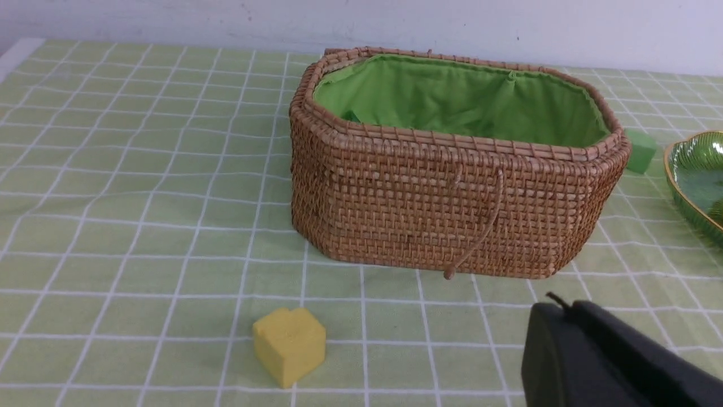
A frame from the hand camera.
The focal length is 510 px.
As for the spot at column 471, row 302 and the spot at column 653, row 46, the farther away is the spot at column 653, row 46.
Of the basket at column 452, row 215 and the spot at column 610, row 85, the one with the larger depth is the spot at column 610, row 85.
Going straight from the spot at column 339, row 293 to the basket at column 452, row 215 covers 11cm.
